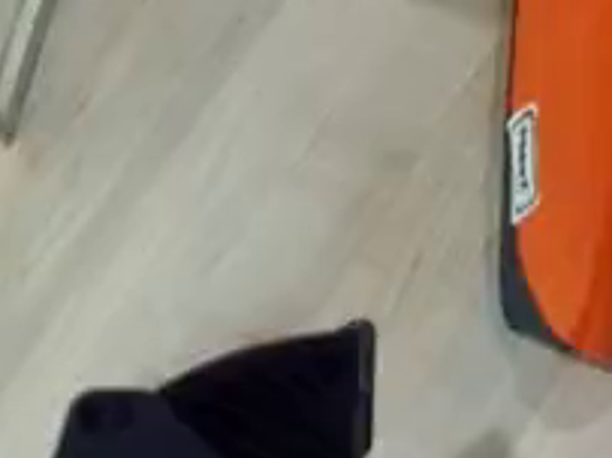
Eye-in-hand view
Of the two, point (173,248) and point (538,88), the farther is point (173,248).
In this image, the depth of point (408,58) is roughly 42.1 centimetres.
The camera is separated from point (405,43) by 42.4 centimetres.
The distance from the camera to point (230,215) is 42.6 centimetres.
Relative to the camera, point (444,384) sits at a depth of 38.3 centimetres.
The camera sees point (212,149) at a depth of 43.6 centimetres.
